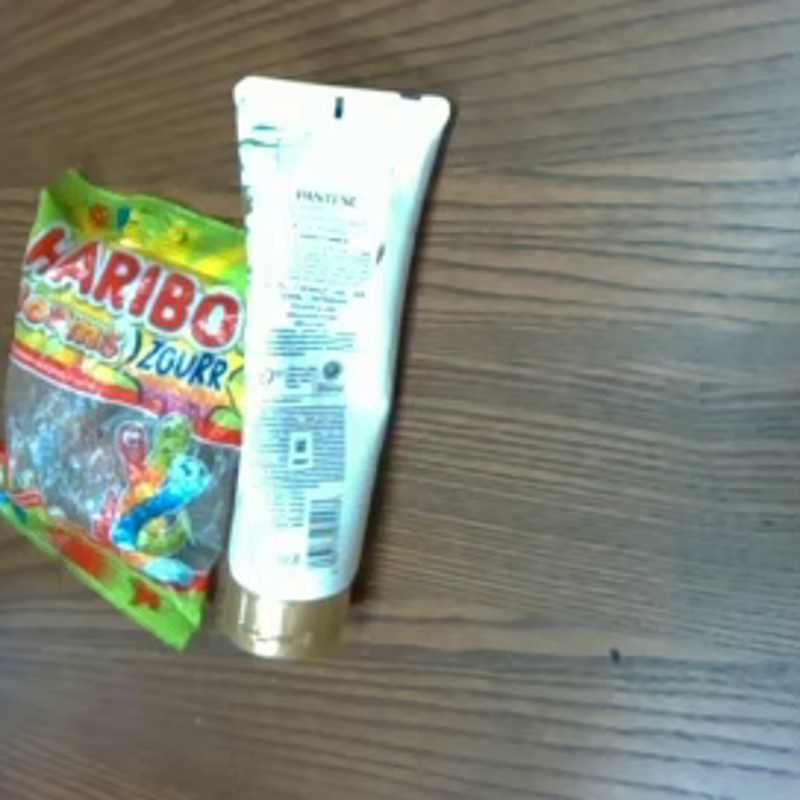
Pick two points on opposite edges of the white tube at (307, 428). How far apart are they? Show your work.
True size ≈ 21.0 cm
Edges: (283, 654), (344, 89)
Size in pixels = √((344 − 283)² + (654 − 89)²) = 568 px
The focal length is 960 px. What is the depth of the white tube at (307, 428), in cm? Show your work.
Distance = focal length × true size / size in pixels = 960 × 21.0 / 568 = 35.5 cm
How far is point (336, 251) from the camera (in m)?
0.342
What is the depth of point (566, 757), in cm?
35.0
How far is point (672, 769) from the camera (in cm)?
33.1
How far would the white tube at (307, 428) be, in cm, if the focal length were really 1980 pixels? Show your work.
Distance = focal length × true size / size in pixels = 1980 × 21.0 / 568 = 73.2 cm
